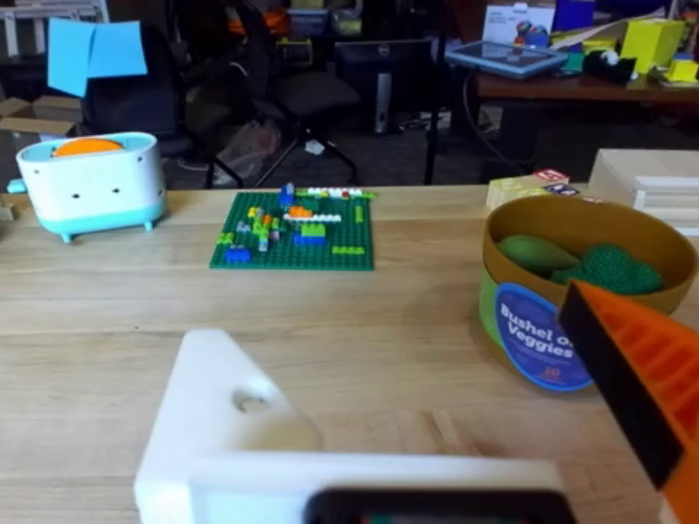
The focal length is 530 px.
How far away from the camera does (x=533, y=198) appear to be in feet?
1.48

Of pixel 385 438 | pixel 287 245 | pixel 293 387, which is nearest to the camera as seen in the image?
pixel 385 438

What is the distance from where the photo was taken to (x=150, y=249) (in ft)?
1.86

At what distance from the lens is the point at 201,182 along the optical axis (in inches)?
106.07

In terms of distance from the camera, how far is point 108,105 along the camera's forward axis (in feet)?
6.56

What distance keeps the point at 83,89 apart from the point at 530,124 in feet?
4.91

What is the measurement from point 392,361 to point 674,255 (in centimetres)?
22.3

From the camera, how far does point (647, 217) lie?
1.401 feet

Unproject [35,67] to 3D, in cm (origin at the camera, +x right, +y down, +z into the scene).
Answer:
(-193.2, -119.7, 317.1)

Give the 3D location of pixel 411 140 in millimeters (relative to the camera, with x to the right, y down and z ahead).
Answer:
(384, -759, 3351)

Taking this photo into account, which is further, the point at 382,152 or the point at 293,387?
the point at 382,152

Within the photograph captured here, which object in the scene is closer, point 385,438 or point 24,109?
point 385,438

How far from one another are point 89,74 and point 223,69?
1.14m

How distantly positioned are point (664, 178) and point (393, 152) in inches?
103.76

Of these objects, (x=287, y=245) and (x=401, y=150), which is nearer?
(x=287, y=245)

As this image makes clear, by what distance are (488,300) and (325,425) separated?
0.16 m

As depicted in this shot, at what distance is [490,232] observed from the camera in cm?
41.9

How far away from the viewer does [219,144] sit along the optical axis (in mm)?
2995

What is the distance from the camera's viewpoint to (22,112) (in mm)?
2919

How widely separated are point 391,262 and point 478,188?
8.51 inches

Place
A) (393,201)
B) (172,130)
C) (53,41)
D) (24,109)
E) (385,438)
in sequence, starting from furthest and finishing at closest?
(24,109) > (172,130) > (53,41) > (393,201) > (385,438)

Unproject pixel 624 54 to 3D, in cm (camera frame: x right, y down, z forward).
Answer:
(83.7, -63.4, 167.9)

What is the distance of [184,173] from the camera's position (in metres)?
2.76
